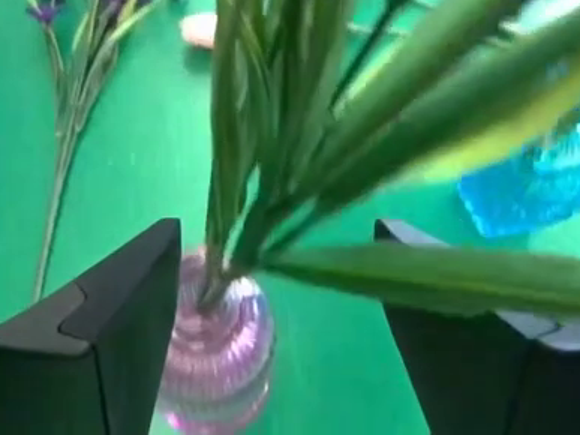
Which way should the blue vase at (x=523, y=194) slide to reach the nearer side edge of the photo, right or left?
right

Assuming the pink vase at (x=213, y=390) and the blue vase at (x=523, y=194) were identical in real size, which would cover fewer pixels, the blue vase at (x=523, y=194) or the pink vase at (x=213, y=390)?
the blue vase

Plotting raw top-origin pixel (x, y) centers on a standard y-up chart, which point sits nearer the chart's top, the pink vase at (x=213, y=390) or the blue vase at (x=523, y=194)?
the pink vase

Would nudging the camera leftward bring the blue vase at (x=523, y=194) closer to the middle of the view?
no

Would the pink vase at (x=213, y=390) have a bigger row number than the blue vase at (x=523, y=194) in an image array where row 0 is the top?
yes

